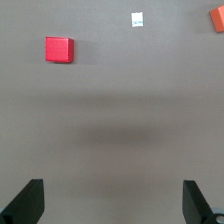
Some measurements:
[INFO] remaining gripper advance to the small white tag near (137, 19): 376 mm
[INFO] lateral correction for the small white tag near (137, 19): Right
